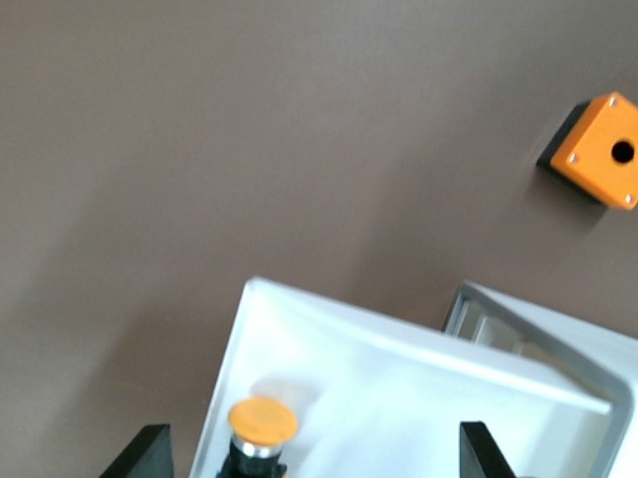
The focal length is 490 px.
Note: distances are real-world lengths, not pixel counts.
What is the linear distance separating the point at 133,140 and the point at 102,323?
18.6cm

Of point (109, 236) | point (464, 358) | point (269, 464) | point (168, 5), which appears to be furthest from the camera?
point (109, 236)

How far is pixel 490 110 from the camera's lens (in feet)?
1.529

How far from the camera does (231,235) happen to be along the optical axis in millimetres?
488

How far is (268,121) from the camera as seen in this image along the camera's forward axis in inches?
18.61

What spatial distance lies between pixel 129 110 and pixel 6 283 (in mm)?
212

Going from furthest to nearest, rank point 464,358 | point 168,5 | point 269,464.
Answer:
point 168,5
point 269,464
point 464,358

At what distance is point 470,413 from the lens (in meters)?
0.278

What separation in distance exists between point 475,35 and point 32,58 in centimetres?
41.3

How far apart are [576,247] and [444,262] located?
0.137 meters

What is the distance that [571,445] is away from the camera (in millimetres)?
268

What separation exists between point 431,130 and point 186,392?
0.364 metres

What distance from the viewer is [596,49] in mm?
456

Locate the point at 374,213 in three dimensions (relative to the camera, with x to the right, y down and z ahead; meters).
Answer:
(0.055, -0.025, 0.482)

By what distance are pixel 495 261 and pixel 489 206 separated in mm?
57

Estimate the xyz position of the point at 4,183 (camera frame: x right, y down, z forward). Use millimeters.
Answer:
(-301, -53, 485)

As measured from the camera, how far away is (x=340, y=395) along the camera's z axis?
0.277 meters

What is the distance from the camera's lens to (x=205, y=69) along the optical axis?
0.468 m

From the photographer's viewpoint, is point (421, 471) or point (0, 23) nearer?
point (421, 471)

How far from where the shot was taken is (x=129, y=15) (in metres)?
0.462

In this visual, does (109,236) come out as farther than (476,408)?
Yes

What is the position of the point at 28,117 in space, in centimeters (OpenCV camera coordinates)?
(-27.2, -11.4, 47.6)

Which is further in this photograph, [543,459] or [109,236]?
[109,236]
